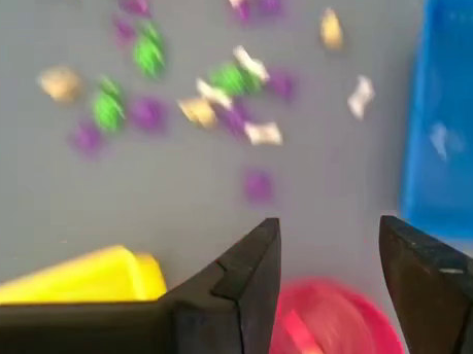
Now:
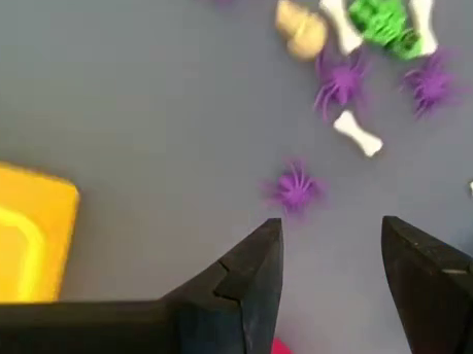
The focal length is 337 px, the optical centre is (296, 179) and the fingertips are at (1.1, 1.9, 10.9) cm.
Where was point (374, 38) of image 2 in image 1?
[235, 92]
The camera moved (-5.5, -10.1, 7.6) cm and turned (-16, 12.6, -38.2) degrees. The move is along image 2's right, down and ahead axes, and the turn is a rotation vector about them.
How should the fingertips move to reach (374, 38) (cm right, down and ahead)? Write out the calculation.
In image 1: (235, 92)
Lens distortion: small
Without the rotation = (235, 92) rotated by (16, -12.6, 38.2) degrees = (262, -70)
Disparity in x = 262 - 374 = -112 px
Pixels from centre = 262 - 296 = -34 px
Depth = (focal length * move right - pixels from centre * move ahead) / disparity = (337 * (-5.5) - (-34) * 7.6) / (-112) = (-1853.5 - (-258.4)) / (-112) = -1595.1 / (-112) = 14.2 cm
Right of the camera = (x - centre x) * depth / focal length = (374 - 296) * 14.2 / 337 = 3.3 cm
Down from the camera = (y - centre y) * depth / focal length = (38 - 179) * 14.2 / 337 = -5.9 cm
Offset = (right, down, depth) - fingertips = (3.3, -5.9, 14.2) - (1.1, 1.9, 10.9) = (2.2, -7.8, 3.3) cm
Between the fingers? no
